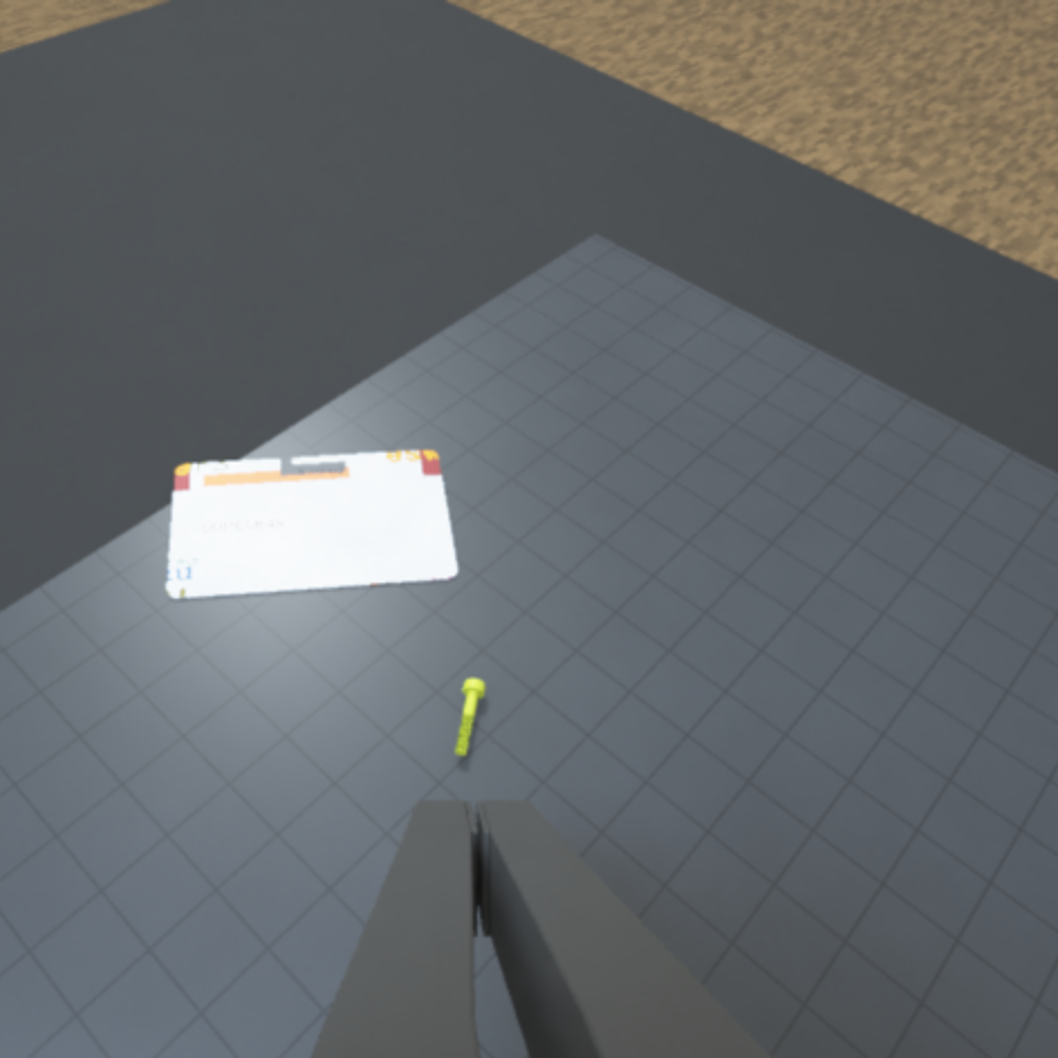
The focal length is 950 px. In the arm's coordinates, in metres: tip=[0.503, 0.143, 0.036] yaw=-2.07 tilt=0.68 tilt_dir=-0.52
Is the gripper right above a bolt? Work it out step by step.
Bolt: pixel (471, 693)
Spot straight below the gripper: (452, 963)
Offset right in the picture ≈ 0.006 m
Offset up in the picture ≈ 0.068 m
Picture right, in the arm's axes = (cos(yaw), sin(yaw)) = (cos(-2.07), sin(-2.07)) = (-0.479, -0.878)
Picture up, in the arm's axes = (-sin(yaw), cos(yaw)) = (0.878, -0.479)
Move = offset right × picture right + offset up × picture up = 0.006 × (-0.479, -0.878) + 0.068 × (0.878, -0.479) = (0.057, -0.038) m
Target = tip + move = (0.503, 0.143) + (0.057, -0.038) = (0.560, 0.105) m
Length of the move = √(0.057² + (-0.038)²) = 0.069 m
Lined up (within 0.02 m)? 0.069 ≥ 0.02, so no
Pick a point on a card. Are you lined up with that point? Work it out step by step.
Card: pixel (308, 525)
Spot straight below the gripper: (452, 963)
Offset right in the picture ≈ -0.043 m
Offset up in the picture ≈ 0.129 m
Picture right, in the arm's axes = (cos(yaw), sin(yaw)) = (cos(-2.07), sin(-2.07)) = (-0.479, -0.878)
Picture up, in the arm's axes = (-sin(yaw), cos(yaw)) = (0.878, -0.479)
Move = offset right × picture right + offset up × picture up = -0.043 × (-0.479, -0.878) + 0.129 × (0.878, -0.479) = (0.134, -0.024) m
Target = tip + move = (0.503, 0.143) + (0.134, -0.024) = (0.637, 0.119) m
Length of the move = √(0.134² + (-0.024)²) = 0.136 m
Lined up (within 0.02 m)? 0.136 ≥ 0.02, so no
